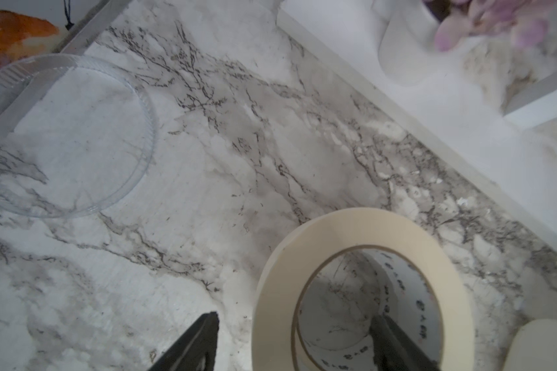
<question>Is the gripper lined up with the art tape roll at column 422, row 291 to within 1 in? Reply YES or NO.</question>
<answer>NO</answer>
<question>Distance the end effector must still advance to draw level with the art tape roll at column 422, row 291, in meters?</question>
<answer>0.026 m along the approach axis.</answer>
